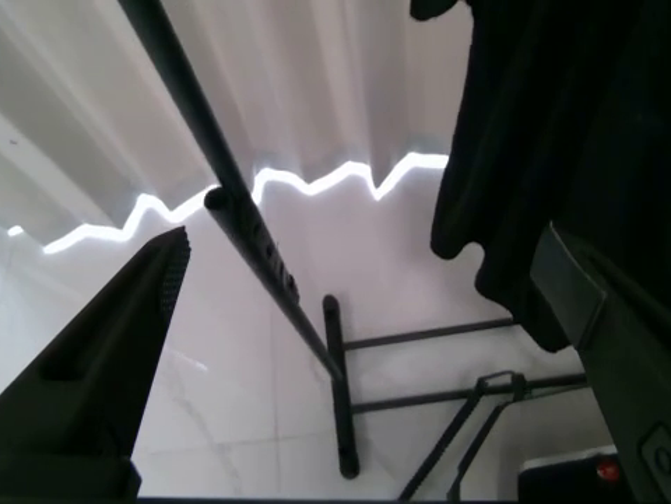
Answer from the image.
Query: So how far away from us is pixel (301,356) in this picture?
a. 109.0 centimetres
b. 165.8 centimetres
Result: a.
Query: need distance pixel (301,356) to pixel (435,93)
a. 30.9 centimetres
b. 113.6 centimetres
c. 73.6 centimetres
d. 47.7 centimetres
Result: c.
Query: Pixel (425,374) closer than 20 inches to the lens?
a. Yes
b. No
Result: b.
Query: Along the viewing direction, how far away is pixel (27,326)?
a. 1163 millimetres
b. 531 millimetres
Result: a.
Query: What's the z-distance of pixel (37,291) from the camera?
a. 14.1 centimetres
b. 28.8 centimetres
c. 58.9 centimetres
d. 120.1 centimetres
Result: d.
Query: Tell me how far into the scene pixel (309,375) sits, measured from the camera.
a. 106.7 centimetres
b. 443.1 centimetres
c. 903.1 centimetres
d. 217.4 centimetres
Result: a.
